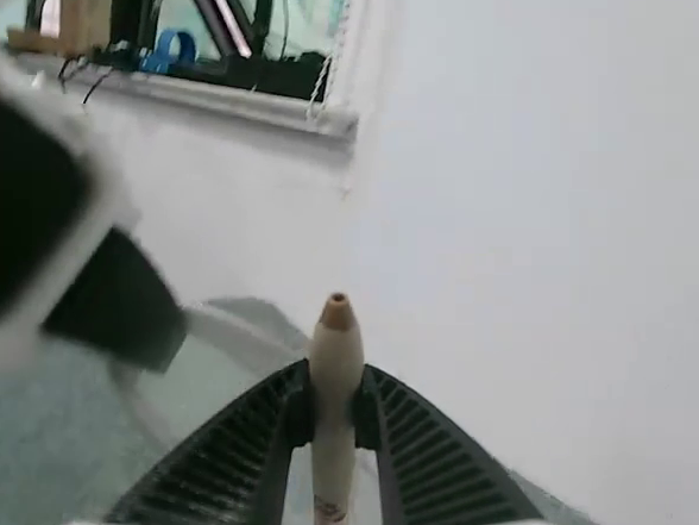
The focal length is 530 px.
- distant one of point (162, 125), point (486, 173): point (162, 125)
- point (429, 60) distance from viewpoint (cm): 50.0
- point (657, 355)/point (445, 189) closer to camera: point (657, 355)
- depth to point (392, 457) (cm): 9.5
